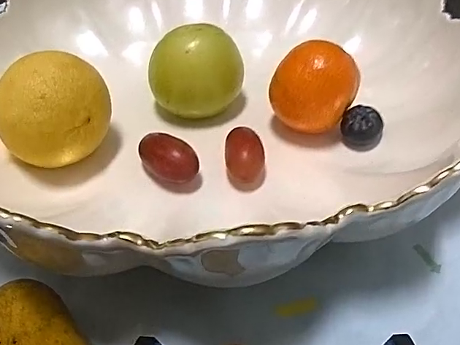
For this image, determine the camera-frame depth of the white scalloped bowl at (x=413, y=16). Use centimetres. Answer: 23.1cm.
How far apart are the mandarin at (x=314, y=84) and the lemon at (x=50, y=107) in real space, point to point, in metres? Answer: 0.112m.
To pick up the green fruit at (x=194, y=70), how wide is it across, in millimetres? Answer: 47mm.
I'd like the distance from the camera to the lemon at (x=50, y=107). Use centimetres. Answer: 16.0cm.
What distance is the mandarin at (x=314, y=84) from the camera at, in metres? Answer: 0.190m.
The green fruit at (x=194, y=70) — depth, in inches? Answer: 7.8in.
